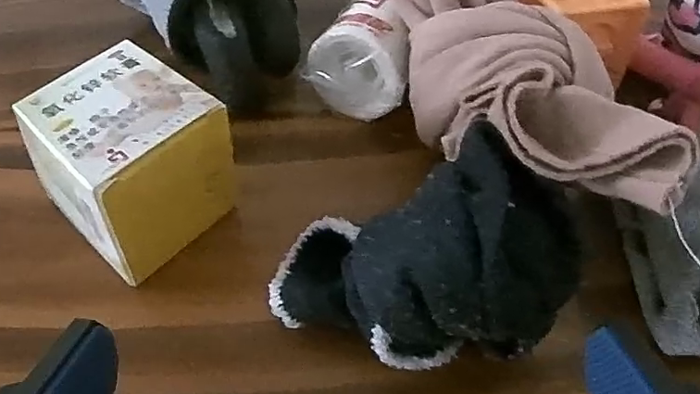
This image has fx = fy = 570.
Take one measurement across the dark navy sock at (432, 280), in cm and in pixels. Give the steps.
True size ≈ 6.5 cm
Opposite edges: (350, 331), (566, 199)
Apparent size = √((566 - 350)² + (331 - 199)²) = 253 px
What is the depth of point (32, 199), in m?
0.178
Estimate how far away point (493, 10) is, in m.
0.170
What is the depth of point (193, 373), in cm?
14.1
